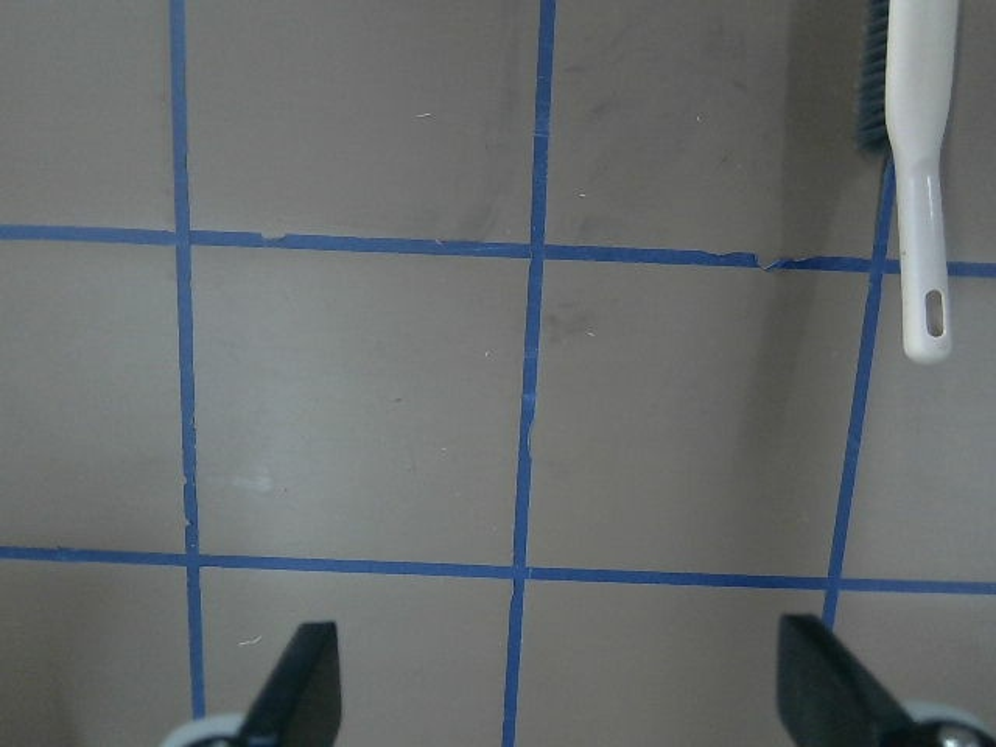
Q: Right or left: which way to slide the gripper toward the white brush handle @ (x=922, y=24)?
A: Right
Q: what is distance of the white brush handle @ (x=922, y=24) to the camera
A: Around 421 millimeters
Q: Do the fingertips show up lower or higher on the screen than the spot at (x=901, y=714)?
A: Higher
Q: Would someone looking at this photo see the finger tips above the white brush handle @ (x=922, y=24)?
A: No
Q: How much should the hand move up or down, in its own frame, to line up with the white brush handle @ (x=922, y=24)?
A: Up: 236 millimeters
